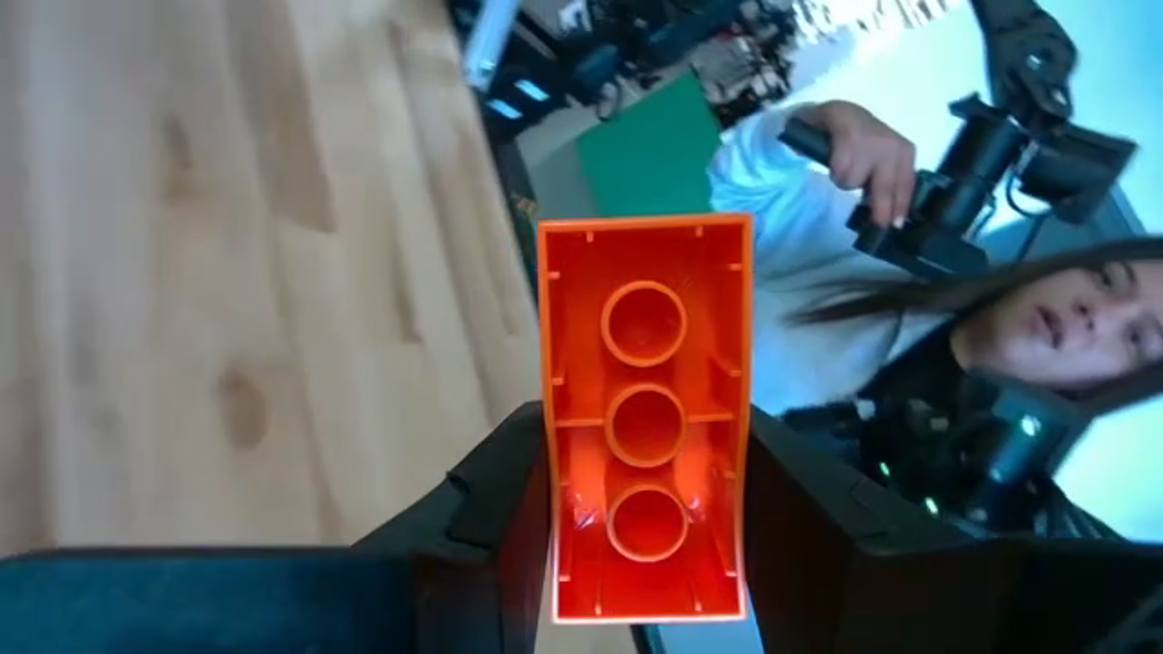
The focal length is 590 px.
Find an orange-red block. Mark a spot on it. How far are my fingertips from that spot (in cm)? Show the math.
Where the fingertips would meet: at (640, 435), depth ≈ 11.0 cm
Orange-red block: at (644, 282), depth ≈ 8.8 cm
Forward = object depth − fingertip depth = 8.8 − 11.0 = -2.2 cm
Right of the fingertips ≈ -0.1 cm
Down from the fingertips ≈ -2.6 cm
Total distance = √(forward² + right² + down²) = √((-2.2)² + (-0.1)² + (-2.6)²) = 3.4 cm
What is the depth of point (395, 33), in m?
0.459
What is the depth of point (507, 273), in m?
0.463
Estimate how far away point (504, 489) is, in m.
0.072
